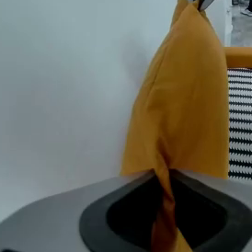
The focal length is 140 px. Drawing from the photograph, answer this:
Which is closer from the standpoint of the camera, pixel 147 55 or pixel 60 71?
pixel 60 71

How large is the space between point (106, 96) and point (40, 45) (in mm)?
227

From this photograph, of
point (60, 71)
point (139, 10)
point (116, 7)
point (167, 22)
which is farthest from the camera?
point (167, 22)

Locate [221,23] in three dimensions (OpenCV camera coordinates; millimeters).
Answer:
(802, -906, 820)

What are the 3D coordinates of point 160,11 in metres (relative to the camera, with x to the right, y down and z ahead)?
(0.149, -0.592, 0.556)

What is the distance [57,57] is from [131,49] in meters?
0.29

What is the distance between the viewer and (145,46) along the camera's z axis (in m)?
0.53

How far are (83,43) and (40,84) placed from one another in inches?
5.80

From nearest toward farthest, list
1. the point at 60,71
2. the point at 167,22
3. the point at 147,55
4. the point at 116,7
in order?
the point at 60,71, the point at 116,7, the point at 147,55, the point at 167,22

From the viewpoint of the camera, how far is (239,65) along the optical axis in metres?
0.73

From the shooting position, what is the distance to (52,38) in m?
0.26

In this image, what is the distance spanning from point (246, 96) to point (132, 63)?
775 millimetres

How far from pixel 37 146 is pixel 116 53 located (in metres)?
0.34

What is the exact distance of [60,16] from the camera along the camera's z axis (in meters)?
0.25

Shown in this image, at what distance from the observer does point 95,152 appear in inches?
17.00

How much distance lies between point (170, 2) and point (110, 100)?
2.511 ft

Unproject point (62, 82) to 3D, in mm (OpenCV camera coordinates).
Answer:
(-150, -96, 313)

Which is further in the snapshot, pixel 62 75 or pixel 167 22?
pixel 167 22

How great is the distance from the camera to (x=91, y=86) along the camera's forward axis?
37.7 cm

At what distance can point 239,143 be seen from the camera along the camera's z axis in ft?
1.98

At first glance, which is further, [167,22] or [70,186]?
[167,22]

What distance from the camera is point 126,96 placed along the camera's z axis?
50.0cm

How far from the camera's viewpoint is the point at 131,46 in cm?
46.2
